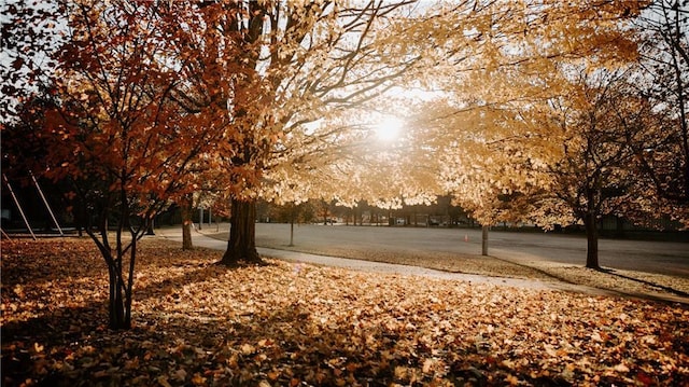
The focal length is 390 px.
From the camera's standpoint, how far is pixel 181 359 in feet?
13.5

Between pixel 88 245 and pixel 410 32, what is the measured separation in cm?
1740

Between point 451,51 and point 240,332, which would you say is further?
point 451,51

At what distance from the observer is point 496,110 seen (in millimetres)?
7703

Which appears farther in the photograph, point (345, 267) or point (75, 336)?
point (345, 267)

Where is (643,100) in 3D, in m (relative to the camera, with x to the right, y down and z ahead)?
(9.47, -2.93, 12.23)

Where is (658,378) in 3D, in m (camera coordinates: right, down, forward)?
(3.56, 2.10, 4.38)

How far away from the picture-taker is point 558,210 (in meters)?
17.4

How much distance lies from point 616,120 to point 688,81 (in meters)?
4.32

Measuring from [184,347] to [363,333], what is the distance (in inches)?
95.2

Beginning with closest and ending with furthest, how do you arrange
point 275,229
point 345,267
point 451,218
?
point 345,267 → point 275,229 → point 451,218

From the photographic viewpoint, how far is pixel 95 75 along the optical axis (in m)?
4.56

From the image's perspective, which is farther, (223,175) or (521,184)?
(521,184)

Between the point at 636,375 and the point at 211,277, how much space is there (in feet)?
27.1

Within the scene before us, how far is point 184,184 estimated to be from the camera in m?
4.95

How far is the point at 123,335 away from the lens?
15.1ft

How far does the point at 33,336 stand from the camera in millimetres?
4336

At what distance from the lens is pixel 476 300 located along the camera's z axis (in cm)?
819

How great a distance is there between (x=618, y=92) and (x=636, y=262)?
9.37 m

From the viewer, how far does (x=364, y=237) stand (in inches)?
1411

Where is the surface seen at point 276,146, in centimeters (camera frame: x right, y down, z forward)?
(-180, -125, 1015)

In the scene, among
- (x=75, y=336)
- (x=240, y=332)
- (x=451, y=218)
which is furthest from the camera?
(x=451, y=218)

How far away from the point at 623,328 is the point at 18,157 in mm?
9142
